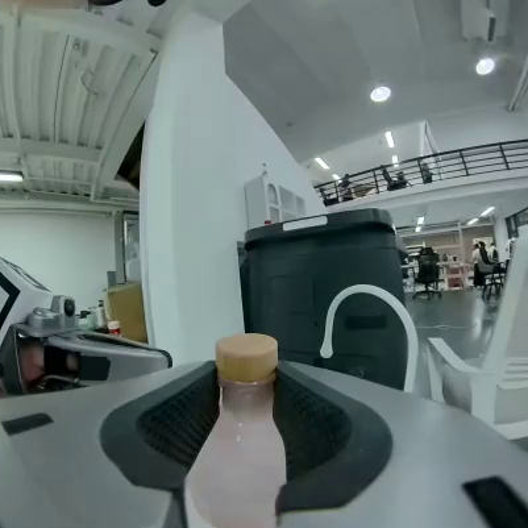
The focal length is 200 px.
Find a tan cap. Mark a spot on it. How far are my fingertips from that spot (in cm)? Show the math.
Where the fingertips would meet: pixel (240, 362), depth ≈ 10.7 cm
Tan cap: pixel (248, 357), depth ≈ 9.7 cm
Forward = object depth - fingertip depth = 9.7 - 10.7 = -1.0 cm
Right of the fingertips ≈ 0.4 cm
Down from the fingertips ≈ -0.8 cm
Distance = √(forward² + right² + down²) = √((-1.0)² + 0.4² + (-0.8)²) = 1.3 cm
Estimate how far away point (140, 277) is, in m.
2.059
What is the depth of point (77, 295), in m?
2.762
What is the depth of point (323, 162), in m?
5.552
